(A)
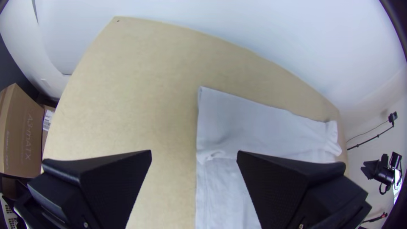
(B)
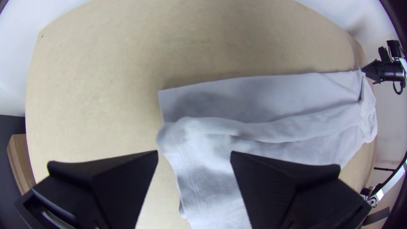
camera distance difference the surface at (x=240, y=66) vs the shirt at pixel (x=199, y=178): 28 mm
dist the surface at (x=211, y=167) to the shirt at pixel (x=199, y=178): 16 mm
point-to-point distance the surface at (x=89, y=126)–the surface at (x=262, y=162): 174 mm
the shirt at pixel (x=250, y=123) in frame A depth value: 289 mm
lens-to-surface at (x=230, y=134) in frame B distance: 134 mm
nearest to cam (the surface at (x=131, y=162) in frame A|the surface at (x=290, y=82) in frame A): the surface at (x=131, y=162) in frame A
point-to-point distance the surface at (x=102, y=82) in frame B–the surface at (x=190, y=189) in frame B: 155 mm
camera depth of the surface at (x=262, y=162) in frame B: 68 mm
